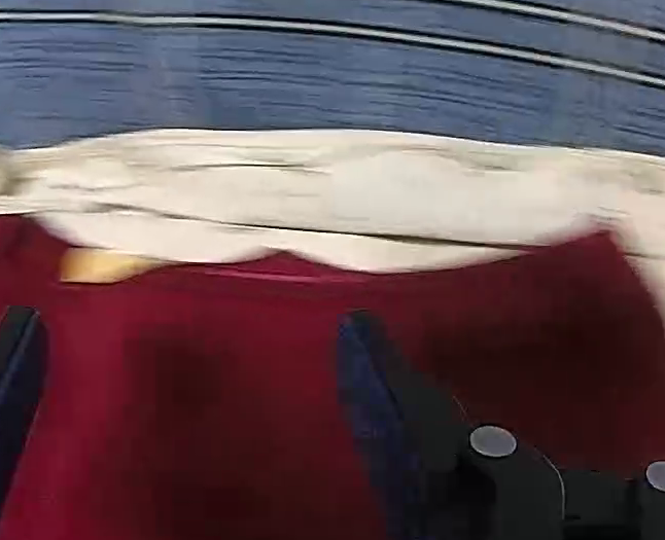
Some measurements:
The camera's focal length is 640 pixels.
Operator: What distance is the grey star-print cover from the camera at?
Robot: I can't find the grey star-print cover in this picture.
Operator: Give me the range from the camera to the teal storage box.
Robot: I can't tell, because I don't see any teal storage box.
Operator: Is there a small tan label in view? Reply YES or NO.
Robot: YES
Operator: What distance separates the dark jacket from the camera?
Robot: I don't see the dark jacket anywhere in the frame.
